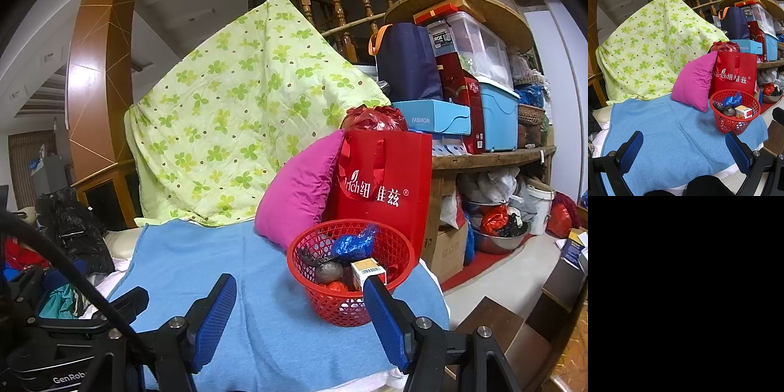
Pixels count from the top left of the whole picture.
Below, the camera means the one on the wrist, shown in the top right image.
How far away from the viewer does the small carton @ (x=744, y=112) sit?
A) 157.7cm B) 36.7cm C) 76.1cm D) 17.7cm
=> B
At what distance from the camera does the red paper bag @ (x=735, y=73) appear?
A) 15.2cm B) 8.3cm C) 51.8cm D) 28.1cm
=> C
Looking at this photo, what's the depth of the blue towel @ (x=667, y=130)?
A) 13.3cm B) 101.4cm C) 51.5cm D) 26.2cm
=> C
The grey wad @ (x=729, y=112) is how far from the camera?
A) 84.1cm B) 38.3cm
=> B
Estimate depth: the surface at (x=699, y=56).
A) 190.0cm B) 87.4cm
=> B
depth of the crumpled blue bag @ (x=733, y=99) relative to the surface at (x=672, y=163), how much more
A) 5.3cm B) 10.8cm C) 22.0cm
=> B
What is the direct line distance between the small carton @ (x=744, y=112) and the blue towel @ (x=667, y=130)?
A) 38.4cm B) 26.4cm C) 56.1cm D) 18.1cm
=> A
